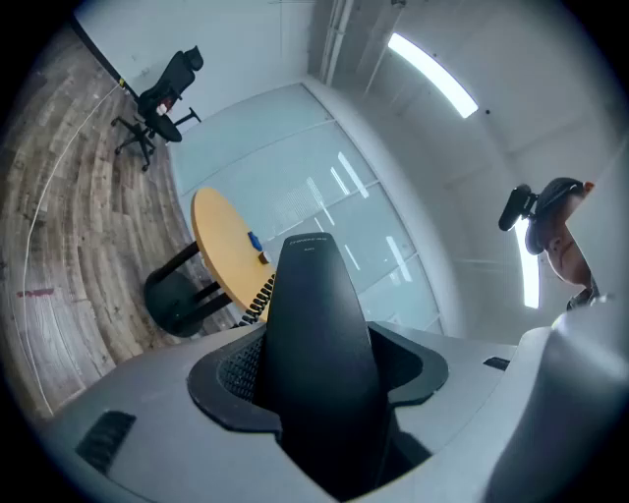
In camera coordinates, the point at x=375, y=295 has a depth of 170 cm.
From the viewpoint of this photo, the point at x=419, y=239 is 180 cm away.
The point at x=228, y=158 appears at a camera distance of 152 cm.
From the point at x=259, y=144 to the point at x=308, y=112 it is 87 cm.
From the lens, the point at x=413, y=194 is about 181 cm away.
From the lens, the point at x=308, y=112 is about 166 cm away.
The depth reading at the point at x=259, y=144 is 157 cm.
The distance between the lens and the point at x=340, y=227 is 166 cm.
